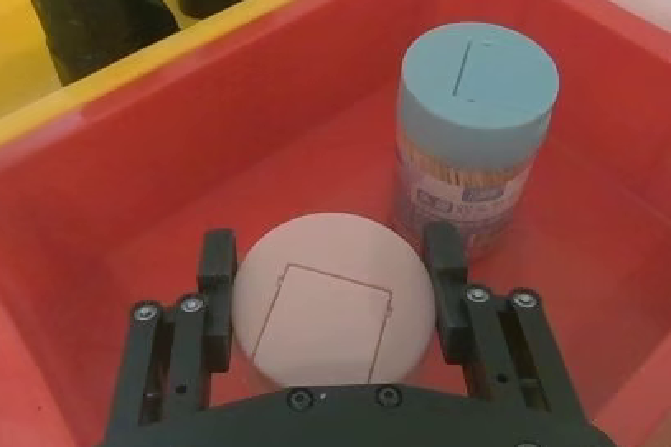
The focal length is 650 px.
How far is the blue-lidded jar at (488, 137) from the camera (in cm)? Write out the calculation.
True size ≈ 4.6 cm
Edge pixels: (396, 112), (539, 151)
Size in pixels = √((539 - 396)² + (151 - 112)²) = 148 px
Distance = focal length · true size / size in pixels = 650 · 4.6 / 148 = 20.2 cm
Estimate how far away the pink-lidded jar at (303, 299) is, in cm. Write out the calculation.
True size ≈ 4.7 cm
Edge pixels: (233, 299), (432, 299)
Size in pixels = 432 - 233 = 199 px
Distance = focal length · true size / size in pixels = 650 · 4.7 / 199 = 15.4 cm
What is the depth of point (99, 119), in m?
0.213
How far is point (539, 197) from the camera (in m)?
0.259
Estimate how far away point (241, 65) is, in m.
0.237
